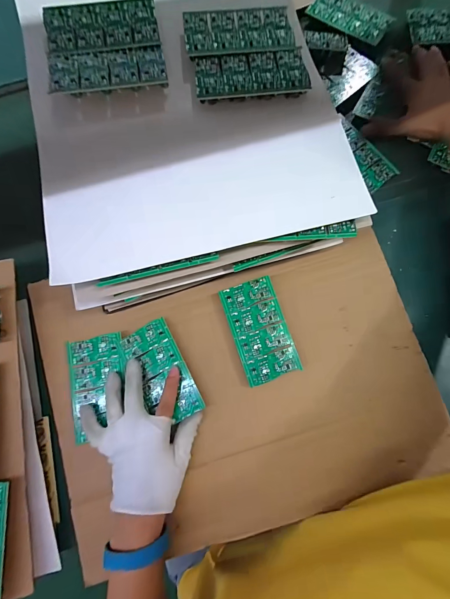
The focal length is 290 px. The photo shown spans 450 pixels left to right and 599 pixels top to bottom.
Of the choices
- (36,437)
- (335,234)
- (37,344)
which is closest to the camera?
(335,234)

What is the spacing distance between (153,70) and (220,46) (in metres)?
0.09

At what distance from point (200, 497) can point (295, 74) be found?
0.54 m

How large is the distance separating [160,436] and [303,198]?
13.14 inches

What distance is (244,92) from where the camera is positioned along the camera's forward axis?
1.162ft

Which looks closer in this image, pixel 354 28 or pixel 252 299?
pixel 252 299

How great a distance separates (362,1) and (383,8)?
0.04 metres

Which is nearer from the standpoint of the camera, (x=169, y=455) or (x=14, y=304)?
(x=169, y=455)

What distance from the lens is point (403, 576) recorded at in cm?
17.6

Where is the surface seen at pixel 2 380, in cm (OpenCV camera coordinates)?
(-27.8, 10.5, 38.7)

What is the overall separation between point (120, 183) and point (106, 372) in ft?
0.79

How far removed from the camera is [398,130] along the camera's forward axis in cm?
41.2

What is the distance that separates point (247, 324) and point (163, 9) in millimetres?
457

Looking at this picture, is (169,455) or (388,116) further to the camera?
(388,116)

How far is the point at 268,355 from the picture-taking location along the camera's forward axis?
1.236ft

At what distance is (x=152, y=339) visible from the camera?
1.316 ft

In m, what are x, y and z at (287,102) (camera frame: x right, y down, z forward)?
(0.077, -0.235, 0.354)

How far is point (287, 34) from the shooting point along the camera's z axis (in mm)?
373

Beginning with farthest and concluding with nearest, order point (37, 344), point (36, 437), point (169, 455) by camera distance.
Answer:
point (37, 344) > point (36, 437) > point (169, 455)

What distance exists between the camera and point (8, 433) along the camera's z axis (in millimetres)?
374

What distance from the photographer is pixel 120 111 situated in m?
0.37

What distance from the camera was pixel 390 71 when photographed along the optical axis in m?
0.45

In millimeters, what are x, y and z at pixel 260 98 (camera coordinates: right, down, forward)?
(46, -242, 358)
